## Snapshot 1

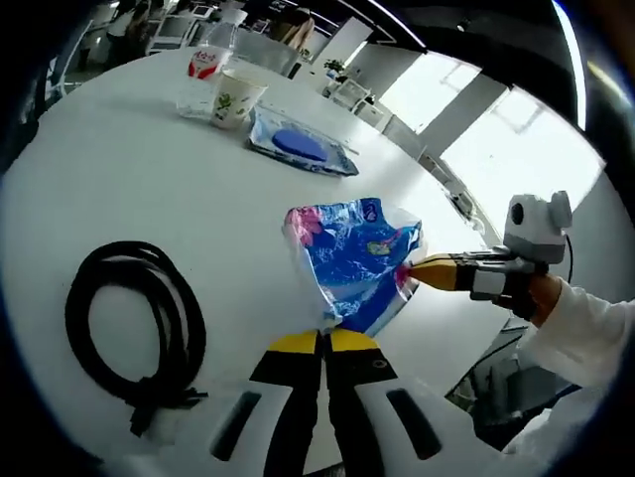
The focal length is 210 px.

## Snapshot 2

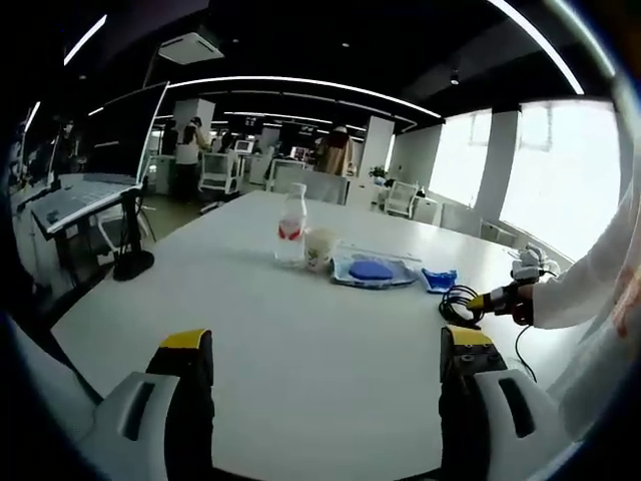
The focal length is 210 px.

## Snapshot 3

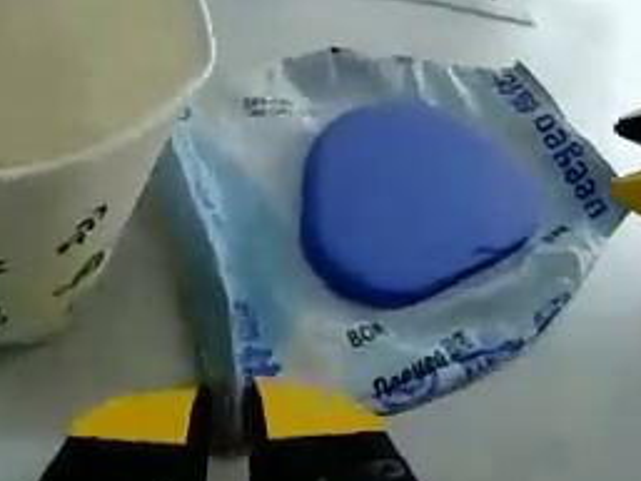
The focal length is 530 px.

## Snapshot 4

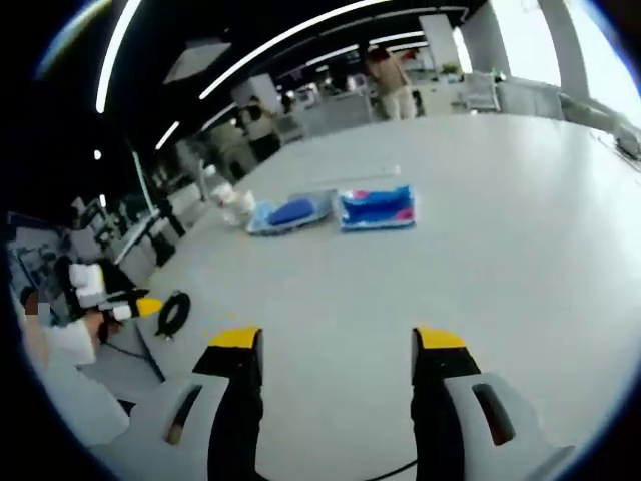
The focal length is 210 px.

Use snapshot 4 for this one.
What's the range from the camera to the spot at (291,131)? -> 290.6 cm
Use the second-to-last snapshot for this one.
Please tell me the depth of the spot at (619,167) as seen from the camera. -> 28.4 cm
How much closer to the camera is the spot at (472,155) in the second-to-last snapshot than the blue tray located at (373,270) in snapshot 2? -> 27.7 cm
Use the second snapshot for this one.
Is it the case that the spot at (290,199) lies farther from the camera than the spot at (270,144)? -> no
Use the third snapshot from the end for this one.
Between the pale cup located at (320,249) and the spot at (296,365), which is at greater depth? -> the pale cup located at (320,249)
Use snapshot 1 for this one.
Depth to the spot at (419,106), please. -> 285.4 cm
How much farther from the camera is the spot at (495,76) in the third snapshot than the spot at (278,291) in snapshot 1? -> 7.2 cm
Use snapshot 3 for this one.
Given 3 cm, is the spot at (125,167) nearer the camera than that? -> no
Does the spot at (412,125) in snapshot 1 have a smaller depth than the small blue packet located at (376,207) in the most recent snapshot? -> no
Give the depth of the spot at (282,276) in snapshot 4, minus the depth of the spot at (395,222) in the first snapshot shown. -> 13.2 cm
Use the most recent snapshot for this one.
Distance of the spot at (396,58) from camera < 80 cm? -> no
